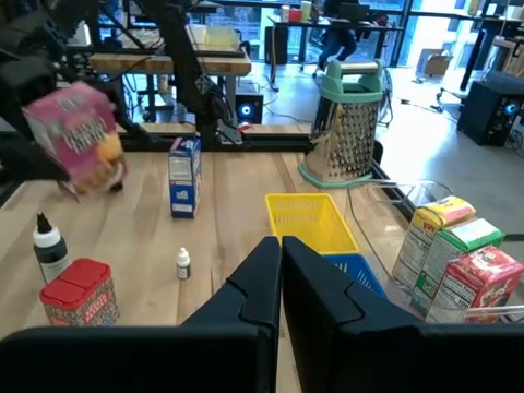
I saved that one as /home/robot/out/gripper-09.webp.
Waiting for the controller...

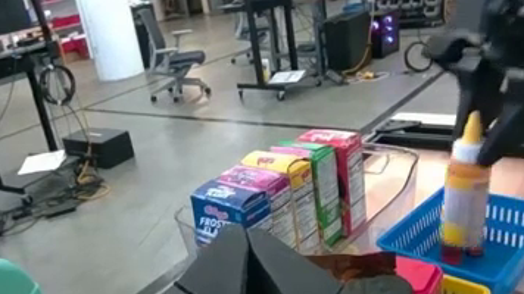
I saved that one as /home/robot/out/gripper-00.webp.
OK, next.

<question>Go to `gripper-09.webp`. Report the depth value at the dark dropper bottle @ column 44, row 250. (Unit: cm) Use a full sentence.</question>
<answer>The distance from the camera to the dark dropper bottle @ column 44, row 250 comes out to 41 cm.</answer>
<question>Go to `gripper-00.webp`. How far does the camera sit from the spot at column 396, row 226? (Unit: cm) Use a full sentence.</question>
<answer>Measured from the camera, the spot at column 396, row 226 is 49 cm away.</answer>
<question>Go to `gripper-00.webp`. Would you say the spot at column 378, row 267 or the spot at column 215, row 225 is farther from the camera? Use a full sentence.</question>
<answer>Comparing how far the spot at column 378, row 267 and the spot at column 215, row 225 are from the camera, the farther is the spot at column 215, row 225.</answer>
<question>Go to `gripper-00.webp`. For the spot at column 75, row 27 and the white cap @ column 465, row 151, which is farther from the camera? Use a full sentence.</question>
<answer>Seen from the camera, of the spot at column 75, row 27 and the white cap @ column 465, row 151 the further one is the spot at column 75, row 27.</answer>
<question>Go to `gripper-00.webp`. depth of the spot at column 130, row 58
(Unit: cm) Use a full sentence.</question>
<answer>The distance from the camera to the spot at column 130, row 58 is 444 cm.</answer>
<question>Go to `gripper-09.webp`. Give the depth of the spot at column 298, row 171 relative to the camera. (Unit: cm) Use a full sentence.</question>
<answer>The scene depth at the spot at column 298, row 171 is 79 cm.</answer>
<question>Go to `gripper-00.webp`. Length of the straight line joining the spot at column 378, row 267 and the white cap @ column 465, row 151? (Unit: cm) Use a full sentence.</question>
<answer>A straight line from the spot at column 378, row 267 to the white cap @ column 465, row 151 would be 14 cm long.</answer>
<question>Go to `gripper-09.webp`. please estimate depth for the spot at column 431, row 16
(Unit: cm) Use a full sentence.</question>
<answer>Looking through the camera, the spot at column 431, row 16 is about 447 cm away.</answer>
